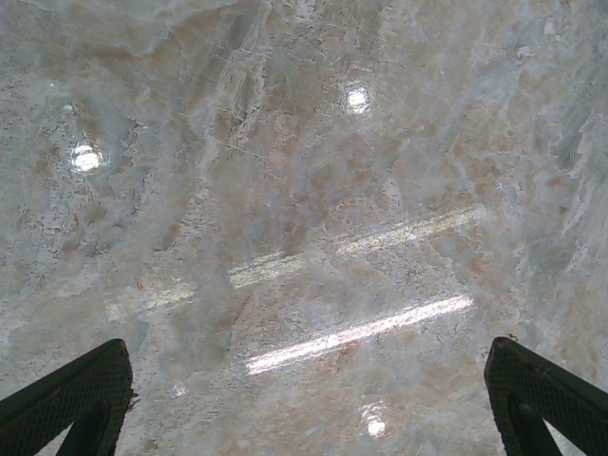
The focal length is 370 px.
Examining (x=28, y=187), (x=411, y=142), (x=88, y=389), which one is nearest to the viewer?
(x=88, y=389)

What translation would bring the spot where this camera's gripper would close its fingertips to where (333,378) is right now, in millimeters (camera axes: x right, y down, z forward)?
(14, 41, 92)

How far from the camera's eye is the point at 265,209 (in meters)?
0.158

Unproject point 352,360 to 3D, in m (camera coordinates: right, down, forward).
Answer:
(0.025, 0.065, 0.188)

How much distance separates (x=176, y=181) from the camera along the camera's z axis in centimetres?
14.7

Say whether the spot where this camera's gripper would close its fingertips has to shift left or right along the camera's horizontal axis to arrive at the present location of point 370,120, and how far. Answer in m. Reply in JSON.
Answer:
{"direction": "right", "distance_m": 0.027}

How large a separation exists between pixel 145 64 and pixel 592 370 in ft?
0.971

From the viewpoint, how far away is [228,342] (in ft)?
0.556

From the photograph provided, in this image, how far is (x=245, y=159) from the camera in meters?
0.151

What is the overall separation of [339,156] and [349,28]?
0.050m

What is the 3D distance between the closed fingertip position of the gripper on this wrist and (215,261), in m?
0.077

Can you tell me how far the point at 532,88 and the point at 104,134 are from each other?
186mm

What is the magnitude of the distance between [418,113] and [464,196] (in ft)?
0.153

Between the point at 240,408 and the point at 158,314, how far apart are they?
2.47 inches

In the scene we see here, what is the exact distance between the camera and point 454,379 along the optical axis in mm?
206

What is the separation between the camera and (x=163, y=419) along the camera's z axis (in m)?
0.172

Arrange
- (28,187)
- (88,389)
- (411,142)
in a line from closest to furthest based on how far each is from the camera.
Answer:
1. (88,389)
2. (28,187)
3. (411,142)

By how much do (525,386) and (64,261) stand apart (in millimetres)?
158

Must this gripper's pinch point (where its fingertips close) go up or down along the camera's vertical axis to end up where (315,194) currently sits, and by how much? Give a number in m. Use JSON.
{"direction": "up", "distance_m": 0.049}

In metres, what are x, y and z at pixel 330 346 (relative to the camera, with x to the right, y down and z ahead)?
(0.013, 0.056, 0.182)

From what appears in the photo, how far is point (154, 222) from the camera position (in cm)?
14.9

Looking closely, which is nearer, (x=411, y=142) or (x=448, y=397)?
(x=411, y=142)

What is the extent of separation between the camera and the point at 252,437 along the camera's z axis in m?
0.186

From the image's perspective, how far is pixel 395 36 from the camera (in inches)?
5.98

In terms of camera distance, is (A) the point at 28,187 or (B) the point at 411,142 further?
(B) the point at 411,142

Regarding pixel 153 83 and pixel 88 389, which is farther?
pixel 153 83

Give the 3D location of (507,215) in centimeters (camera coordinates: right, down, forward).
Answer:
(10.3, -0.8, 18.7)
